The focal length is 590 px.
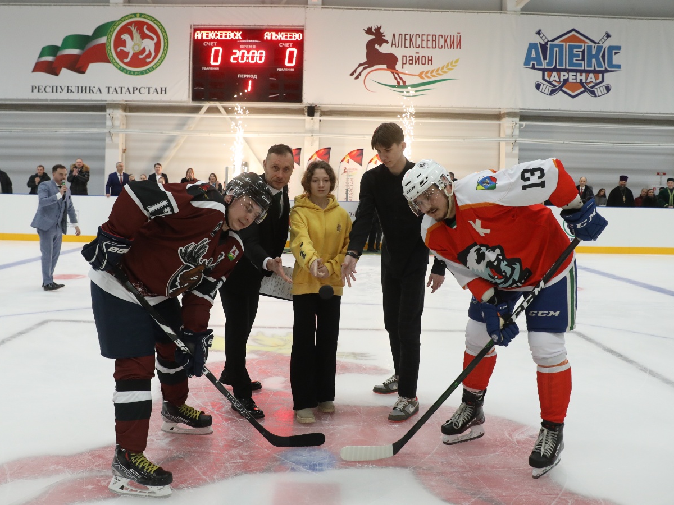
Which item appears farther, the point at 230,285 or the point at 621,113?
the point at 621,113

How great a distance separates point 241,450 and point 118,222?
3.48ft

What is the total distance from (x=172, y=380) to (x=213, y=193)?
94 cm

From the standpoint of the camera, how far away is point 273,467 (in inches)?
86.2

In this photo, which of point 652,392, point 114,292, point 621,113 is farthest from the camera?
point 621,113

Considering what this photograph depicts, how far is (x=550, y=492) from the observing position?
6.82ft

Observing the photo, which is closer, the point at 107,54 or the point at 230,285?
the point at 230,285

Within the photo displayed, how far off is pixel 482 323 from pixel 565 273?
0.41m

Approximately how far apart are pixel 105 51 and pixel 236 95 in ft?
10.5

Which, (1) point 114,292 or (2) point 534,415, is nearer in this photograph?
(1) point 114,292

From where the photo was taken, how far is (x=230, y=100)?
12.4 m

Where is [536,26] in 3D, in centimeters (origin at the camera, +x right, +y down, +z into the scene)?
(436, -496, 1310)

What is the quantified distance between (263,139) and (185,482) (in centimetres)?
1279

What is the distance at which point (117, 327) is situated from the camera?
1.95 m

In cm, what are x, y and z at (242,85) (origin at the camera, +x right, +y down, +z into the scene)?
(-199, -351, 1232)

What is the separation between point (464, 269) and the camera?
2.39 meters

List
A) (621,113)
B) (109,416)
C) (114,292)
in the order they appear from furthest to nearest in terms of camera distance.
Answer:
(621,113) → (109,416) → (114,292)

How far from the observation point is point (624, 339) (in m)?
4.46

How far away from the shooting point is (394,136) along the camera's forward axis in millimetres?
2722

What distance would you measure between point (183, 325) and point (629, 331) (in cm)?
379

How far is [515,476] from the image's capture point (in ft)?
7.23

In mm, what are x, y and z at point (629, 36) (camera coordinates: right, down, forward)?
(6387, -4717, 13158)

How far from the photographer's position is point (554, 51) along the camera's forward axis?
43.0ft
